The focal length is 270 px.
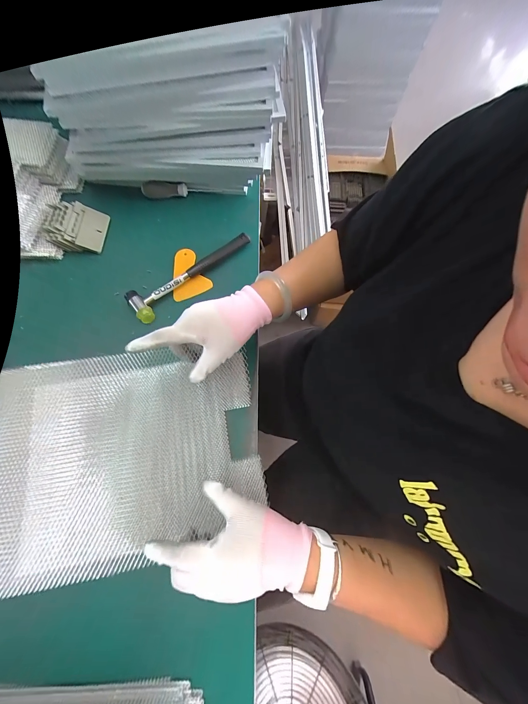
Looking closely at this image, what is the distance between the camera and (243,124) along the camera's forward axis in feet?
1.437

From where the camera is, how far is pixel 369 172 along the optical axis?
1047 millimetres

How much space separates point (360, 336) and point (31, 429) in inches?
16.62

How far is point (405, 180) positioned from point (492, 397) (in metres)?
0.196

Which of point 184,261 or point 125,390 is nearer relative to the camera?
point 125,390

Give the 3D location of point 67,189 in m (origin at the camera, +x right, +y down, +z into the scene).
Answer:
(-0.397, -0.327, 0.538)

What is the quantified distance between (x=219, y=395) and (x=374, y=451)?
231 mm

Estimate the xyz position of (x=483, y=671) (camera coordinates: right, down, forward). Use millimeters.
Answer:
(192, 280, 233)

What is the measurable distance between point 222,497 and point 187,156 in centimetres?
53.6

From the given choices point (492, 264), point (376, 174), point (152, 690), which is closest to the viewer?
point (492, 264)

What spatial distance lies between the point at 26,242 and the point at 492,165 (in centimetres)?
64.9

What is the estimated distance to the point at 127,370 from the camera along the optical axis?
37.1 cm

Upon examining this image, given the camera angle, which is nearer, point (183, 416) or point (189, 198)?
point (183, 416)

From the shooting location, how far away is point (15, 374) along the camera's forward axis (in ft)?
1.151

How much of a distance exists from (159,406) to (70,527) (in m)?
0.163

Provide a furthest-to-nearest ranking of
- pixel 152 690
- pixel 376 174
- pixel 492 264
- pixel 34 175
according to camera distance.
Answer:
pixel 376 174
pixel 34 175
pixel 152 690
pixel 492 264

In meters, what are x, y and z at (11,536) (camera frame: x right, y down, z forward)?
(-0.280, 0.204, 0.296)

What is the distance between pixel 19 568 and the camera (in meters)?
0.280

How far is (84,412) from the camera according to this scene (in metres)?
0.359

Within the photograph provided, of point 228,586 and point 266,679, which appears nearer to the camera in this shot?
point 228,586

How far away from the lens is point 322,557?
27.4 centimetres

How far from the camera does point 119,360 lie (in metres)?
0.367

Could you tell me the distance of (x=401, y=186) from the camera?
0.788 ft
